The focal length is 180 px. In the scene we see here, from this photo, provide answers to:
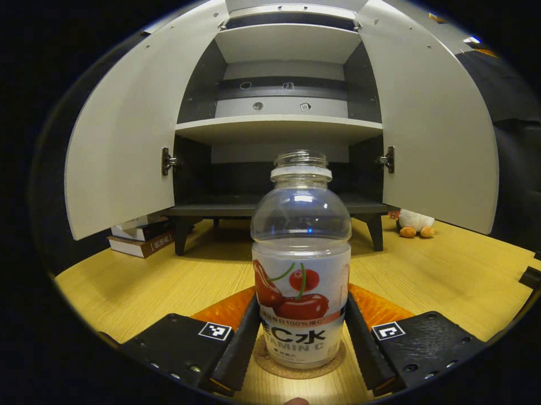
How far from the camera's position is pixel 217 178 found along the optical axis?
1.876ft

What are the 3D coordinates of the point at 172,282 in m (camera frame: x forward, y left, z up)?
(0.256, 0.180, -0.152)

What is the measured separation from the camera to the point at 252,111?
0.54 meters

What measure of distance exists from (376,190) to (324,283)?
1.139ft

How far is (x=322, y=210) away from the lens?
0.09m

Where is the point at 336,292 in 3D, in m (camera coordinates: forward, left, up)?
(0.084, -0.033, -0.056)

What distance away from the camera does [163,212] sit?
0.30 meters

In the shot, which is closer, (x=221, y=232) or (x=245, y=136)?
(x=245, y=136)

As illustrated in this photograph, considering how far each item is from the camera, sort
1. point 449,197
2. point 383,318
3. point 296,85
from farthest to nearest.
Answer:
1. point 296,85
2. point 449,197
3. point 383,318

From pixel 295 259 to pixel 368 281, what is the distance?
0.765ft

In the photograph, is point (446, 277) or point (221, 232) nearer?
point (446, 277)

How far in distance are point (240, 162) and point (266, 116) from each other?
26.6cm

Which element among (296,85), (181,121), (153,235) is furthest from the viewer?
(296,85)

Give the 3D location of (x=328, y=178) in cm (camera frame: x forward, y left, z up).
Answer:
(10.4, -3.4, 1.7)

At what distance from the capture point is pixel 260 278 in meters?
0.09

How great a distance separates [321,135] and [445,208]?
1.085 feet

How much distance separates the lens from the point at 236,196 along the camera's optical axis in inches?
19.21

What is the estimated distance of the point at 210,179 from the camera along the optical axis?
0.56 metres

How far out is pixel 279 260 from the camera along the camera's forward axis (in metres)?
0.08

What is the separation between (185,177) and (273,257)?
0.37 metres

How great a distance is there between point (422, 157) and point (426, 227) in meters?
0.28

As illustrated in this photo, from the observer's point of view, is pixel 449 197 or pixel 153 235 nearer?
pixel 449 197

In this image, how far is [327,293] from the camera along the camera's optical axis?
80mm
